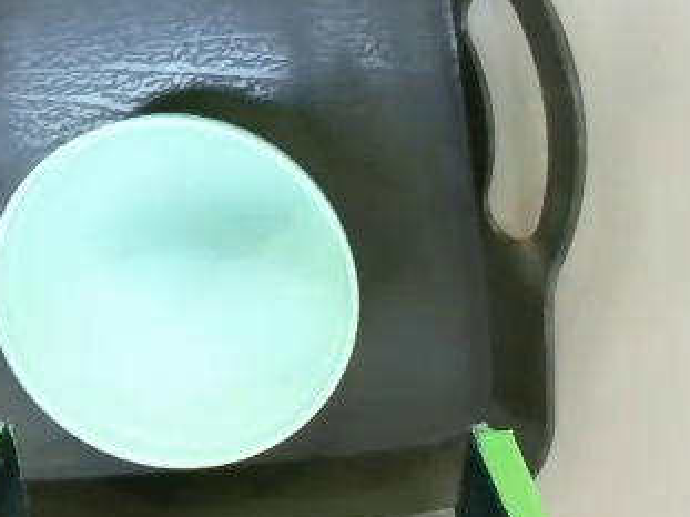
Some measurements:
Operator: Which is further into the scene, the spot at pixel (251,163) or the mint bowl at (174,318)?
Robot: The mint bowl at (174,318) lies farther out.
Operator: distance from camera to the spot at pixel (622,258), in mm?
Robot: It's about 299 millimeters away.
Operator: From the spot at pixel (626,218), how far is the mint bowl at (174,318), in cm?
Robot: Looks like 17.3 centimeters.
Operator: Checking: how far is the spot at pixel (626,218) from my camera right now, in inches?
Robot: Somewhere near 11.6 inches.
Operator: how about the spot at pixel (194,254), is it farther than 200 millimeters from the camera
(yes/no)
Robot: yes
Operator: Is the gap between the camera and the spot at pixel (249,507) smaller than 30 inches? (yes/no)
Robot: yes
